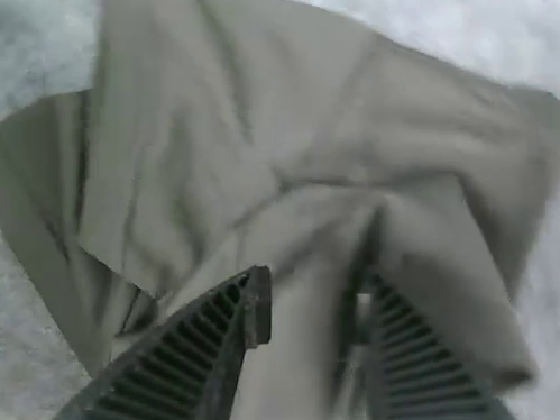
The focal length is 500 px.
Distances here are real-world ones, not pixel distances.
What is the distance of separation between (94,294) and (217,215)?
0.062 metres

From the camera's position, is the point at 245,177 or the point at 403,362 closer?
the point at 403,362

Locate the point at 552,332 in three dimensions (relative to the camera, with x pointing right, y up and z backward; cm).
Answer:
(12.3, -5.6, -22.5)

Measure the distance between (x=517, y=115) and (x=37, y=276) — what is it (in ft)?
0.675

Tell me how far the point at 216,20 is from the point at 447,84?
0.093 metres

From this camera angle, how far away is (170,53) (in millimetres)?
193

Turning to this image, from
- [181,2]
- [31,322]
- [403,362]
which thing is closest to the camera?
[403,362]

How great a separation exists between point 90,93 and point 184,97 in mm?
35

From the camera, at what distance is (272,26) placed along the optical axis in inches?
7.49

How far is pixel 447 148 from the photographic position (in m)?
0.203

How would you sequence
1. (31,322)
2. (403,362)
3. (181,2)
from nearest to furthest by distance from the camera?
(403,362) < (181,2) < (31,322)

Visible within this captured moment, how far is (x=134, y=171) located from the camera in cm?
20.4

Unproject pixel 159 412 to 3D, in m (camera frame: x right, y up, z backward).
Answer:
(-0.020, -0.034, -0.086)

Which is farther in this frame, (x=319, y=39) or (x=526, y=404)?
(x=526, y=404)

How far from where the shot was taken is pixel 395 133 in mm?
201

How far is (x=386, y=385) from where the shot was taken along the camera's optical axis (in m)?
0.089

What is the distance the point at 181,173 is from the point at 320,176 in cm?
5.6

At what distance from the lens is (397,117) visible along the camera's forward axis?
0.199 m

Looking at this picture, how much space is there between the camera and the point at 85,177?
0.672 feet

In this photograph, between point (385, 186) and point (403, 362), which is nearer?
point (403, 362)

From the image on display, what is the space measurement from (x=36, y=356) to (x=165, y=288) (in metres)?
0.062

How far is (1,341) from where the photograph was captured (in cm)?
21.8

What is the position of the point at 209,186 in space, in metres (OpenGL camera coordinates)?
(-0.029, 0.009, -0.206)
